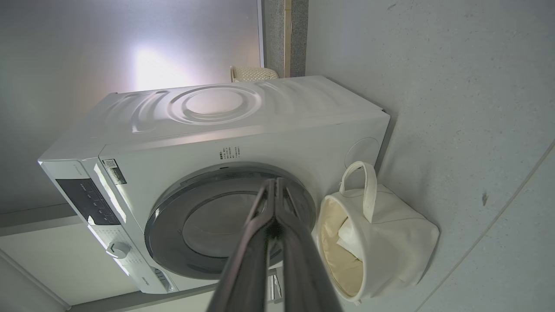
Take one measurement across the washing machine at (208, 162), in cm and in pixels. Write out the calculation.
Physical span: about 90.0 cm
Edges: (98, 242), (325, 78)
Apparent span = sqrt((325 - 98)^2 + (242 - 78)^2) = 280 px
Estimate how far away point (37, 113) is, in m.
1.083
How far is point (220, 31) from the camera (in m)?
1.193
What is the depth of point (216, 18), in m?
1.157
